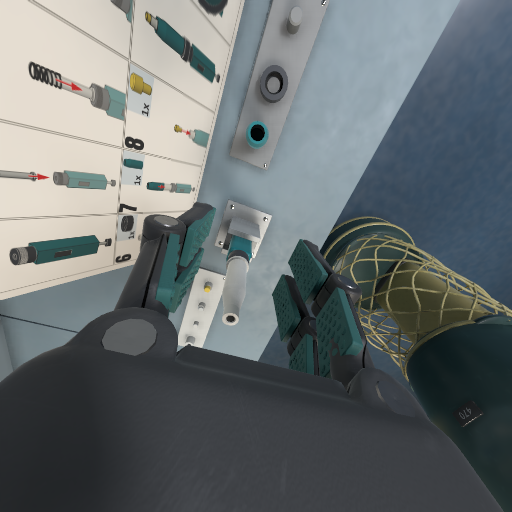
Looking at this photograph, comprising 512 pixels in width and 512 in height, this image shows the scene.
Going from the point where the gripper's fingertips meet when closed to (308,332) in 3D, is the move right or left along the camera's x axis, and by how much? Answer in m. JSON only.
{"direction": "right", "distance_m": 0.033}

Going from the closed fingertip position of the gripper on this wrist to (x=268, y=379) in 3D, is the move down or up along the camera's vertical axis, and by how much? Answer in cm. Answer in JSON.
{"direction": "down", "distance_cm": 1.8}

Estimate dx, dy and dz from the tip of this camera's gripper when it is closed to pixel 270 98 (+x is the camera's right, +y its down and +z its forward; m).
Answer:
(0.027, -0.235, 0.162)

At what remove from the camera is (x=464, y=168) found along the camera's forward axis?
1.106 meters

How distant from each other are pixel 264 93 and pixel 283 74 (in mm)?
34

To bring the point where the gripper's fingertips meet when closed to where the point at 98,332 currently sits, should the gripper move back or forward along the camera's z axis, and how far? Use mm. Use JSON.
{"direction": "back", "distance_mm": 95}

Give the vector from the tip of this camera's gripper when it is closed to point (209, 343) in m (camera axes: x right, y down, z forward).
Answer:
(-0.120, 0.230, 0.416)

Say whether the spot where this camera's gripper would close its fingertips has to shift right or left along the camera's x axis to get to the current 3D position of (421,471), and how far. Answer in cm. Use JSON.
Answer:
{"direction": "right", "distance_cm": 3.2}

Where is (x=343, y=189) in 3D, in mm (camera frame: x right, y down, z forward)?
(162, -123, 373)

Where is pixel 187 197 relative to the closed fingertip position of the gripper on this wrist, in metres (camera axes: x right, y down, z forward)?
(-0.113, -0.108, 0.221)

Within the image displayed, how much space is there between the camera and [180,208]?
348mm

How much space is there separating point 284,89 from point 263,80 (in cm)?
3.2

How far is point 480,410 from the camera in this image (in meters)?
0.445

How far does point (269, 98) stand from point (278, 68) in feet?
0.115

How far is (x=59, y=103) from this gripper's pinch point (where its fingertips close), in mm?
216

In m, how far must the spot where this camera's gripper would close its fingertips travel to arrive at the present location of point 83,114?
0.216

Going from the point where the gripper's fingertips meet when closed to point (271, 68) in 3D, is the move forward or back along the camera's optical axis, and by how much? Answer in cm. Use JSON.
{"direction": "forward", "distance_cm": 14.8}

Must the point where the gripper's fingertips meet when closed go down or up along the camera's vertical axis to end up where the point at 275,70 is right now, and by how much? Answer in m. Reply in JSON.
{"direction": "up", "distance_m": 0.263}

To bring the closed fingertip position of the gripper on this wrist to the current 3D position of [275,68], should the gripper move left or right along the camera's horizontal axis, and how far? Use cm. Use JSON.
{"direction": "right", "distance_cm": 3.3}

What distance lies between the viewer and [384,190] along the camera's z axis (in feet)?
3.777
